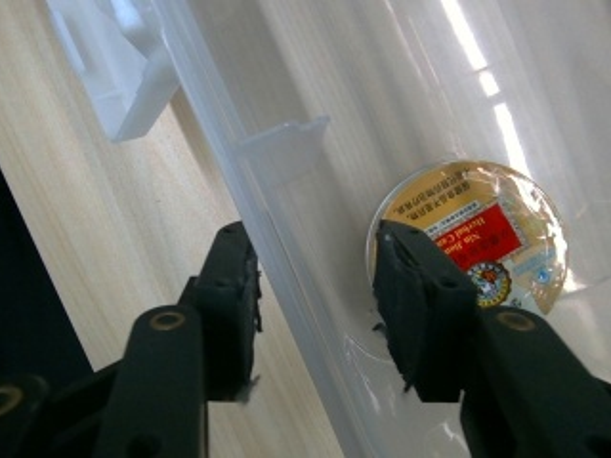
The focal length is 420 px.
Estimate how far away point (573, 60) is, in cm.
16.8
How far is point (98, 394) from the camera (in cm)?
6.4
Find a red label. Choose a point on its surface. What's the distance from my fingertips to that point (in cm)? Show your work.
Where the fingertips would meet: pixel (314, 252), depth ≈ 11.2 cm
Red label: pixel (480, 241), depth ≈ 14.6 cm
Ahead = object depth - fingertip depth = 14.6 - 11.2 = 3.4 cm
Right of the fingertips ≈ 6.1 cm
Down from the fingertips ≈ -0.2 cm
Straight-line distance = sqrt(ahead^2 + right^2 + down^2) = sqrt(3.4^2 + 6.1^2 + (-0.2)^2) = 7.0 cm
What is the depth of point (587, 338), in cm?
17.3
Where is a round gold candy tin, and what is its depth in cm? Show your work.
Pixel: (468, 201)
Edges: (381, 207), (566, 255)
Apparent size = sqrt((566 - 381)^2 + (255 - 207)^2) = 191 px
True size ≈ 6.7 cm
Distance from the camera = focal length * true size / apparent size = 420 * 6.7 / 191 = 14.7 cm
